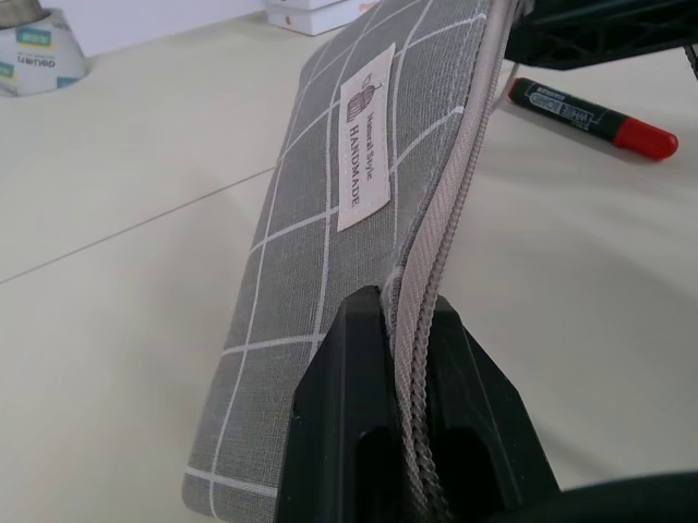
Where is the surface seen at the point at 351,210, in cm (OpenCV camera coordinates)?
(0.0, -1.5, 13.0)

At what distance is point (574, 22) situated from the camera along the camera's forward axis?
14.8cm

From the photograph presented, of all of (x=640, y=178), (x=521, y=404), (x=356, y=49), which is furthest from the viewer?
(x=640, y=178)

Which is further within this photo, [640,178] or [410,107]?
[640,178]

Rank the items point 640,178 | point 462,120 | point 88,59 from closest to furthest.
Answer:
point 462,120 → point 640,178 → point 88,59

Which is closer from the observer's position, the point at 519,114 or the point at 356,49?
the point at 356,49

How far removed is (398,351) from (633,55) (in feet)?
0.511

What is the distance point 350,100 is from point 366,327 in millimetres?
114

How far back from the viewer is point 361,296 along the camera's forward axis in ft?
0.268

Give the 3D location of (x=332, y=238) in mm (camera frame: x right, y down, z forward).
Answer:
(-6, -7, 132)

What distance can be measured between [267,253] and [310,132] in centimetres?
5.5

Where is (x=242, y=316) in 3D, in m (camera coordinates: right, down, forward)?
(-0.040, 0.020, 0.162)

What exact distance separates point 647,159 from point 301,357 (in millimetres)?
264

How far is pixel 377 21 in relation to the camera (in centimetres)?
17.7

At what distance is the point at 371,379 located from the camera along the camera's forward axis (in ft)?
0.203

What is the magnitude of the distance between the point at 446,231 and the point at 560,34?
0.120m

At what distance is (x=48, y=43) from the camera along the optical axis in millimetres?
448

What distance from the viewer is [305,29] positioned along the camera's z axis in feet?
1.702

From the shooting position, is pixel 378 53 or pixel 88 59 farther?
pixel 88 59

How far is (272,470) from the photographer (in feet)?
0.341

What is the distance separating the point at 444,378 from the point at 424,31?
11.7 cm

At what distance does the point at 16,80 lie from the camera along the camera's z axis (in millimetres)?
452

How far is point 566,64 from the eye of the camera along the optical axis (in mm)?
163
